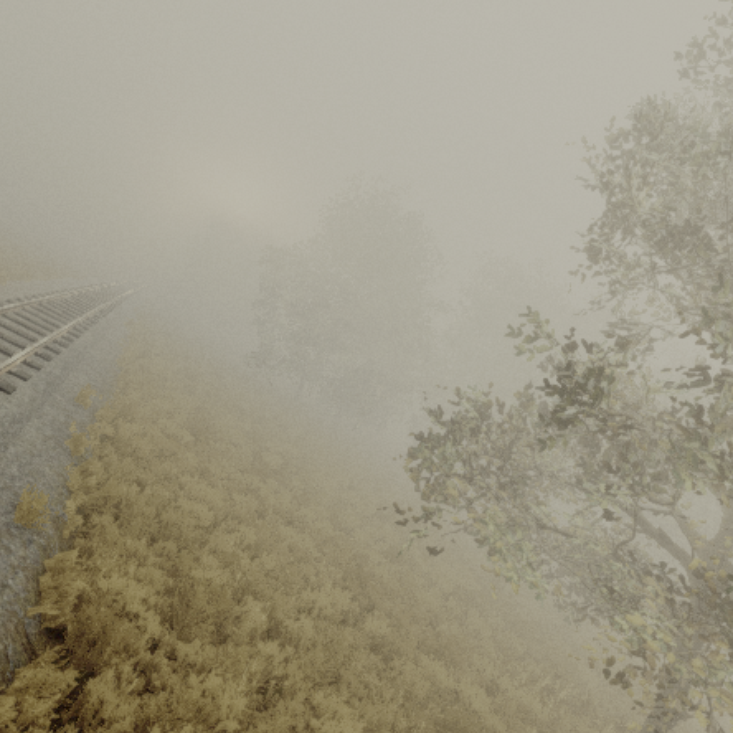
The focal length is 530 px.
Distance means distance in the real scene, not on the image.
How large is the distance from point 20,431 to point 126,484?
1.97 metres

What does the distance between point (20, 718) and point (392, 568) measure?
35.9ft

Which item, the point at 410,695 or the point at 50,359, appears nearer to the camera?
the point at 410,695

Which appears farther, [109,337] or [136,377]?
[109,337]

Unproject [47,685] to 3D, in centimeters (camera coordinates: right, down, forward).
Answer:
(-282, 279, 462)

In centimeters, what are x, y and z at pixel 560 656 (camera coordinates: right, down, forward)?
(497, 752, 1525)

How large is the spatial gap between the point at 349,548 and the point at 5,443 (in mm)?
7504

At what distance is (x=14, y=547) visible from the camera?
5812 mm

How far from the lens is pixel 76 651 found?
5426 millimetres

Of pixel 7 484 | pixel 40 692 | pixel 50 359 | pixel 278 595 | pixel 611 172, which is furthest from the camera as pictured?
pixel 50 359

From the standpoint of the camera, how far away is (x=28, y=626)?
529 cm

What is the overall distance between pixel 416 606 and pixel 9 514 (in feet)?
29.0

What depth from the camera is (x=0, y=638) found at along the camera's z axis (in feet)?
15.4

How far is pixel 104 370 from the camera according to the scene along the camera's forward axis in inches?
630

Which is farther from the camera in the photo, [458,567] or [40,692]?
[458,567]

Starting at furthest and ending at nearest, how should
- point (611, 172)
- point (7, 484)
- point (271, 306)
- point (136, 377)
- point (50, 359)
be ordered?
point (271, 306)
point (136, 377)
point (50, 359)
point (611, 172)
point (7, 484)

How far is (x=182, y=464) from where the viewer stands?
1202cm

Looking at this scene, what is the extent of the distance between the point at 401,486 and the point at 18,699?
2509cm

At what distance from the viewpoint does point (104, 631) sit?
597cm

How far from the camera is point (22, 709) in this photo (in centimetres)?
439

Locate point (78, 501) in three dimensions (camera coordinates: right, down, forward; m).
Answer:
(-4.43, 2.04, 7.85)

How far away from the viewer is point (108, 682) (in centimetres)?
513

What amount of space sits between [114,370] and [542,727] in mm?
14717
